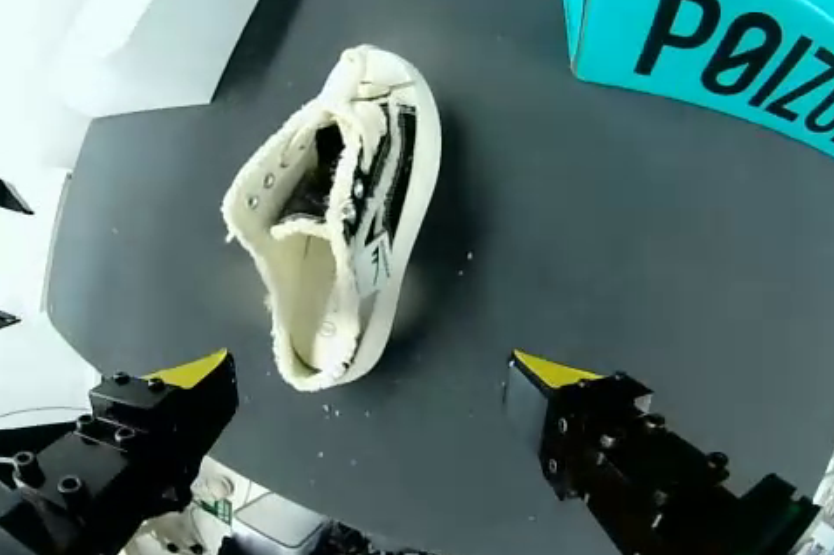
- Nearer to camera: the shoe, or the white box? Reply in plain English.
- Comparing the shoe and the white box, the smaller distance from the camera belongs to the shoe.
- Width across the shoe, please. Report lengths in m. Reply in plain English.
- The shoe is approximately 0.131 meters in width.
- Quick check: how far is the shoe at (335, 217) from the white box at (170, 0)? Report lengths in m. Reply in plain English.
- Taking depth into account, the shoe and the white box are 0.332 meters apart.
